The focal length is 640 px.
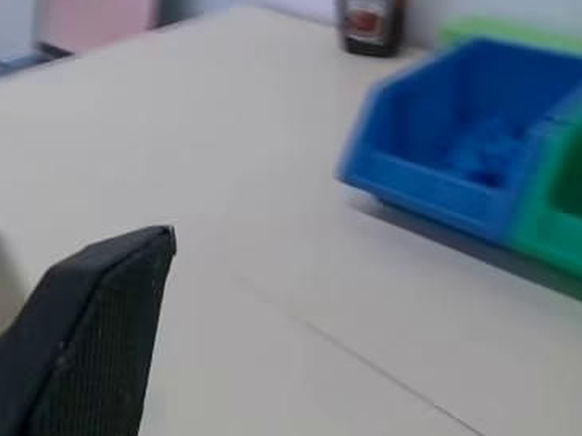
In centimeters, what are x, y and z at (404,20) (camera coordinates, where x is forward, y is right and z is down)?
(71.1, 13.1, -22.8)

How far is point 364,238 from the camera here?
0.42 m

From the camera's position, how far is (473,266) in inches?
15.35

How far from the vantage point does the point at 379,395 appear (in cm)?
31.3

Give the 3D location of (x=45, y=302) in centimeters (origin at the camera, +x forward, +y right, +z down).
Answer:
(7.4, -2.8, 1.0)

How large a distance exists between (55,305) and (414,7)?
690 mm

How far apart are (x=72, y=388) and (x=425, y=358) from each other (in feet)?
0.94

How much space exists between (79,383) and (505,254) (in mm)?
365

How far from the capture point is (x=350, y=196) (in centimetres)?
46.3

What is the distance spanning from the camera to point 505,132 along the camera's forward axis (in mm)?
489

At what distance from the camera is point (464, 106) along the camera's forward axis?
49.5 centimetres

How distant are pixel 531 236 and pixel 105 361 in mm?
321

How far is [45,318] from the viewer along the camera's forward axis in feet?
0.23

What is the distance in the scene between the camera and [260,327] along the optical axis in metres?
0.36

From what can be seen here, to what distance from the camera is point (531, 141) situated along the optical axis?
1.210ft

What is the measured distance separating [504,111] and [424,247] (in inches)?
6.43

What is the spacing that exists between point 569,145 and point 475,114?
141 millimetres

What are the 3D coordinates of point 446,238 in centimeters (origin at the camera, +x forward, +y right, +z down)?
(41.5, 10.3, 1.3)
